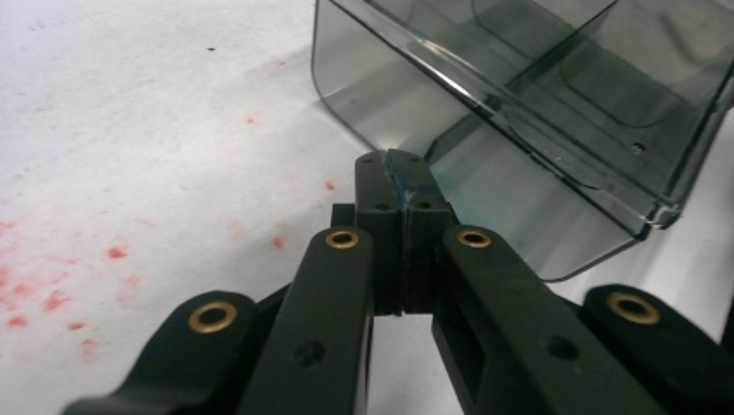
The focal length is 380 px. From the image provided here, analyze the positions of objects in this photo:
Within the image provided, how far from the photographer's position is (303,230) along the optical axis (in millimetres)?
126

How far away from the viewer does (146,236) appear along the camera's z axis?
0.114 metres

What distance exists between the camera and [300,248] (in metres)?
0.122

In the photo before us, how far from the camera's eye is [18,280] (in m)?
0.100

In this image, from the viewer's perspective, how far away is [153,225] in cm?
11.6

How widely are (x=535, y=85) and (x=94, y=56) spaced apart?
201 millimetres

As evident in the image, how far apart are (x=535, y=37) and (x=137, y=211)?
22.8cm

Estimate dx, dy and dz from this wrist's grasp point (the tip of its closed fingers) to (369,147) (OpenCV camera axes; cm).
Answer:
(-0.4, -2.0, 4.4)

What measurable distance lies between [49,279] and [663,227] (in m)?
0.162

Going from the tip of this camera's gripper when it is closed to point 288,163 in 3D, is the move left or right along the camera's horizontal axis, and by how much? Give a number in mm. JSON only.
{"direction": "left", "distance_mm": 34}

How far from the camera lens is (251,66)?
0.162m

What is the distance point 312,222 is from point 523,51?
16.7 centimetres

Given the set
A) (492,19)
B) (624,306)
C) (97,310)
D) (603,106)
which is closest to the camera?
(624,306)

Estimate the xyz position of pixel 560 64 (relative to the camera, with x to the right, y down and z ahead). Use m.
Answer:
(0.107, -0.080, 0.208)

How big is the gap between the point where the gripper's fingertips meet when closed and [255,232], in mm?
45

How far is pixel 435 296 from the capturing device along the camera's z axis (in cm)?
8.3

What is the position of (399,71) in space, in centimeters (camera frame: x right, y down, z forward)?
(1.0, -4.3, 11.8)

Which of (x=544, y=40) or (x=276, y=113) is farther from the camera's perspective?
(x=544, y=40)

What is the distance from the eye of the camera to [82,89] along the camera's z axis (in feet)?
0.449

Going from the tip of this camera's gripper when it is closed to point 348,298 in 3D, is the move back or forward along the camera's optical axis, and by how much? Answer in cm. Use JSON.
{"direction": "back", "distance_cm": 4.7}

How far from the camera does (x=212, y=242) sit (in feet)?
0.384

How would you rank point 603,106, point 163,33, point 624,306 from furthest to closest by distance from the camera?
point 603,106, point 163,33, point 624,306

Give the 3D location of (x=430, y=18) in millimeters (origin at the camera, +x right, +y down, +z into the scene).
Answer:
(32, -96, 189)

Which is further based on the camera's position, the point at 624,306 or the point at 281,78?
the point at 281,78

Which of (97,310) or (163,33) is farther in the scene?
(163,33)

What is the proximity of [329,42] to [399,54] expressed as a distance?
1.23 inches
